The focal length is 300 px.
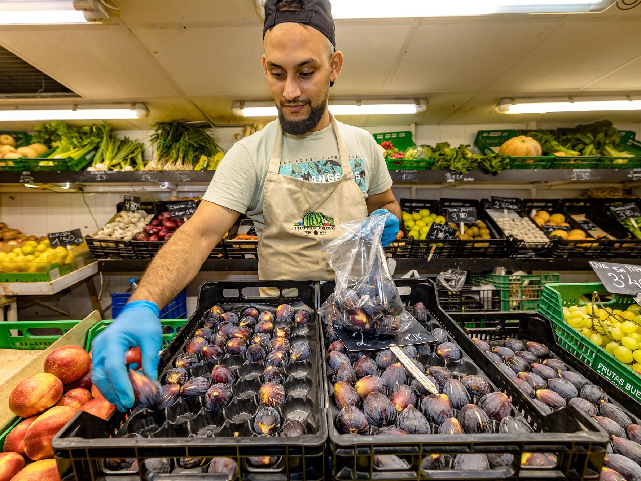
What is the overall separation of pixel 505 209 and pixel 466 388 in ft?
12.0

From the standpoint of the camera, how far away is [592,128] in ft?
13.1

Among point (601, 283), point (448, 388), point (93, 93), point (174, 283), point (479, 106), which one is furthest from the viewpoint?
point (479, 106)

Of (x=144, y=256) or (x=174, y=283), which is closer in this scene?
(x=174, y=283)

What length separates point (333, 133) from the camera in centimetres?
187

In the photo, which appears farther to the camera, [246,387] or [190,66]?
[190,66]

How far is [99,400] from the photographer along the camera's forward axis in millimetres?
935

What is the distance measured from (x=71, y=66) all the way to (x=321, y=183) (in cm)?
264

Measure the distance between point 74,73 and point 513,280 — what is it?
480 centimetres

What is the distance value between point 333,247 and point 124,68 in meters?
2.73

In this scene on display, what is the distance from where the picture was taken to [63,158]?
303 cm

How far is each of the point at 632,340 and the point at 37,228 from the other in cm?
610

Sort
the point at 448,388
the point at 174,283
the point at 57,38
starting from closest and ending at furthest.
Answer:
the point at 448,388 < the point at 174,283 < the point at 57,38

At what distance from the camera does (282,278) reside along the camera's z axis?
6.03 feet

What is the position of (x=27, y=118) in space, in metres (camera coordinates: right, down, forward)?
(-3.32, -1.37, 3.19)

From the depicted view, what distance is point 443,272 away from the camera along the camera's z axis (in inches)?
131

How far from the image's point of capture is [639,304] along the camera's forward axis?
140 centimetres

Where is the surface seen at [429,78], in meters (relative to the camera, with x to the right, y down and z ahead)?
(1.06, -1.59, 2.97)

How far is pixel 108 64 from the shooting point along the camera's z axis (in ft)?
8.27

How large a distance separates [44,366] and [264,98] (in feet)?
10.2

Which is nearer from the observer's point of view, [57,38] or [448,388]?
[448,388]

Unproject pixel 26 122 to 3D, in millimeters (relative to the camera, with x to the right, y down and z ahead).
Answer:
(-3617, -1451, 3462)

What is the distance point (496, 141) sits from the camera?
4.12 metres
